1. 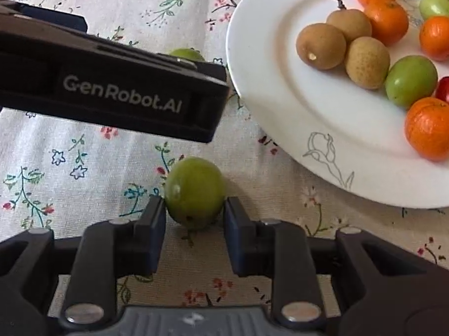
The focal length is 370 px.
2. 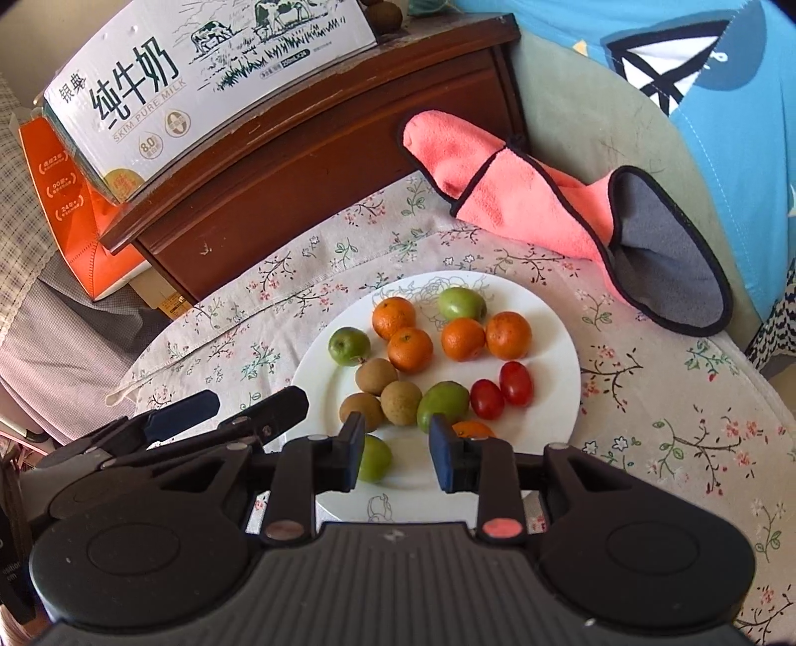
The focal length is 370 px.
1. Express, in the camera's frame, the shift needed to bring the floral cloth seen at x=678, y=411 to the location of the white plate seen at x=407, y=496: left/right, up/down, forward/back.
16.3 centimetres left; 4.7 centimetres down; 2.9 centimetres forward
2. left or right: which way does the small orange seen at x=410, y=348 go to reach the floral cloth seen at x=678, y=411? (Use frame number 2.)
Right
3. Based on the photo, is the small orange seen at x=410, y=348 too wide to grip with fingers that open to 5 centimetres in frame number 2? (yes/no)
No
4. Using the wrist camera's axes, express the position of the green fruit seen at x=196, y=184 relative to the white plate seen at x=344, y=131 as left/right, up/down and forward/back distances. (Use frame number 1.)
7.8 centimetres left; 1.8 centimetres down; 4.4 centimetres back
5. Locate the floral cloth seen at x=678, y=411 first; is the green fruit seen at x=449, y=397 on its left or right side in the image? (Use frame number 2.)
Left
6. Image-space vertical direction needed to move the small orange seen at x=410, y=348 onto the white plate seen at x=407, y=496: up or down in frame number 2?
Down
